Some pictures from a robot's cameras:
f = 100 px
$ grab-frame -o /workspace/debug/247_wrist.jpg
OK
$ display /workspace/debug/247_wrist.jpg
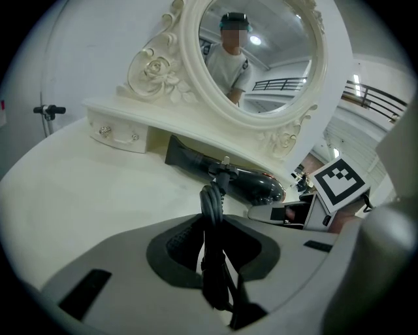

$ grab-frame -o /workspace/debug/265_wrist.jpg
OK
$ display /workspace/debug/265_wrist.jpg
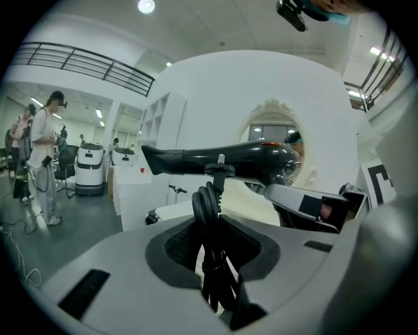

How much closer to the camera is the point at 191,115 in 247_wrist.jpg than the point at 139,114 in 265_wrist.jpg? 206.0 cm
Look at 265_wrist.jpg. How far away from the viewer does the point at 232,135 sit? 73.4 cm
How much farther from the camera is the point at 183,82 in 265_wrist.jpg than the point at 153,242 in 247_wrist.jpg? 119.5 cm
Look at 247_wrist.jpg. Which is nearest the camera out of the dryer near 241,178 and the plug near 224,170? The plug
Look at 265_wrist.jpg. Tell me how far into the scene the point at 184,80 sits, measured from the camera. 124.5 cm
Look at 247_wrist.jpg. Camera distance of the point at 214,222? 9.3 cm
